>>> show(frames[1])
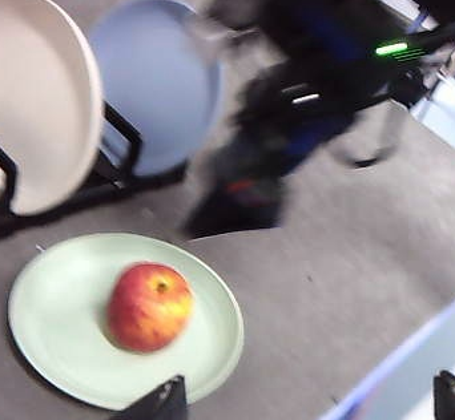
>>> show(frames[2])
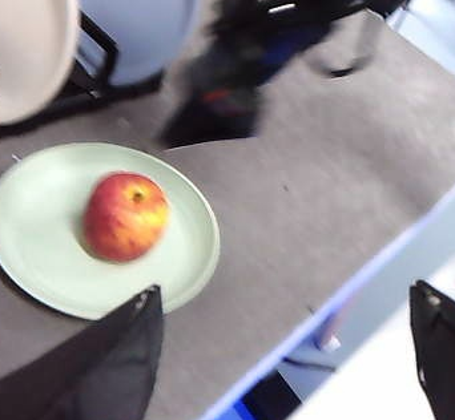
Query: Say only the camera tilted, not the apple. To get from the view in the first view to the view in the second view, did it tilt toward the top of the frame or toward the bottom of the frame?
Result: Toward the bottom of the frame
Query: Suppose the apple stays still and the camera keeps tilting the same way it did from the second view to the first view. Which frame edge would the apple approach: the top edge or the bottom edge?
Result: The bottom edge
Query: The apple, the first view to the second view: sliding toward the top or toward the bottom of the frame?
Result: Toward the top
